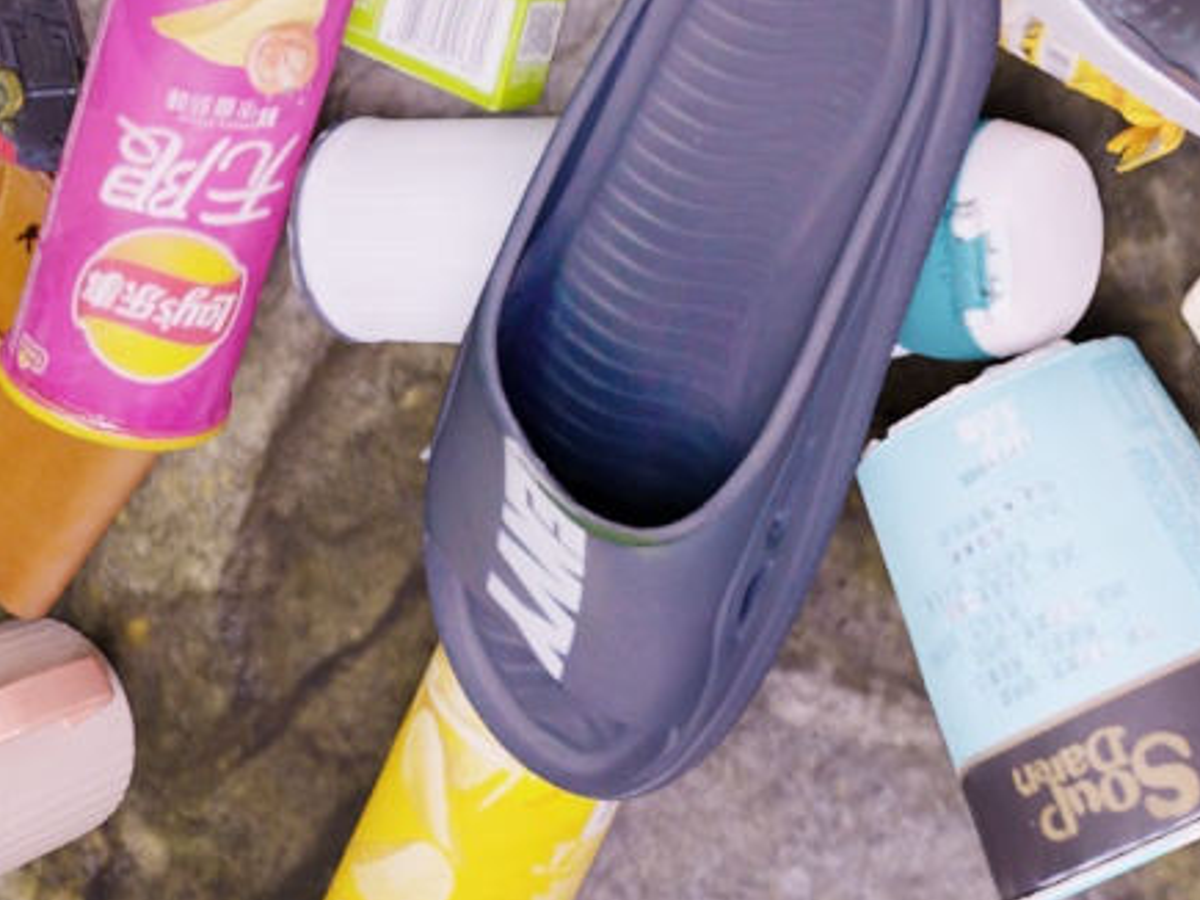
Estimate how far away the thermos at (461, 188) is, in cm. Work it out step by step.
Opposite edges: (291, 234), (1104, 239)
Actual span parallel to the image plane ≈ 22.2 cm
Apparent span = √((1104 − 291)² + (239 − 234)²) = 813 px
Focal length ≈ 2530 px
Distance from the camera = focal length × actual span ÷ apparent span = 2530 × 22.2 ÷ 813 = 69.1 cm
